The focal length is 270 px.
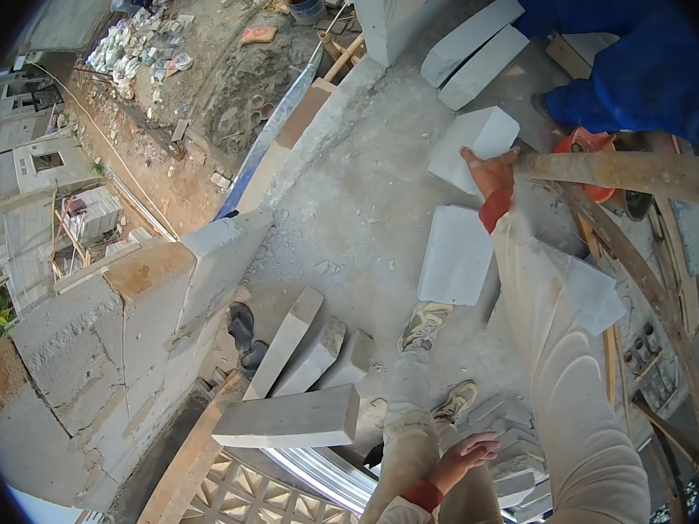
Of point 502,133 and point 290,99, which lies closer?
point 502,133

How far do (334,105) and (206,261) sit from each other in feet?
1.858

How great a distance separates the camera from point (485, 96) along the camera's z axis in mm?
646

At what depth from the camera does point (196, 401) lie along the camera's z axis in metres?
1.294

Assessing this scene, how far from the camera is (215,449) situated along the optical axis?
90.4 cm

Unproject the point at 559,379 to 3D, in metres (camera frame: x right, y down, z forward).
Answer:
(0.207, 0.115, 0.186)

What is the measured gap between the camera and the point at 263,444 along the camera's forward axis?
2.417 feet

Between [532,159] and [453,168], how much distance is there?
0.194m

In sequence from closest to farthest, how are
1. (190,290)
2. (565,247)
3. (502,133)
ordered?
(502,133) < (190,290) < (565,247)

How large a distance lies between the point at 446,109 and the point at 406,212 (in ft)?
1.177

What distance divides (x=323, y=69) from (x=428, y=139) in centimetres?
149.0

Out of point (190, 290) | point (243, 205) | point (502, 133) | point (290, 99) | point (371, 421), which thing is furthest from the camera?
point (290, 99)

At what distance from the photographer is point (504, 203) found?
1.287 ft

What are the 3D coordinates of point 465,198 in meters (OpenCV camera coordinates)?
(0.352, -0.196, 0.749)

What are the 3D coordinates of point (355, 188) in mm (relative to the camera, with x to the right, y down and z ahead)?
(19, -229, 817)

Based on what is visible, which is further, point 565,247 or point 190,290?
point 565,247

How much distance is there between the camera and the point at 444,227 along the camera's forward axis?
28.92 inches

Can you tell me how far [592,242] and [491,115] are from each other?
675 mm

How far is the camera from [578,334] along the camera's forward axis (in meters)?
0.208

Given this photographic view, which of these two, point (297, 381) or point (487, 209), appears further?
point (297, 381)

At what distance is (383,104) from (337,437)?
0.991 meters

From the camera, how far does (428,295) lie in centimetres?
81.0

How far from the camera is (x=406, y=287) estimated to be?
0.904 m
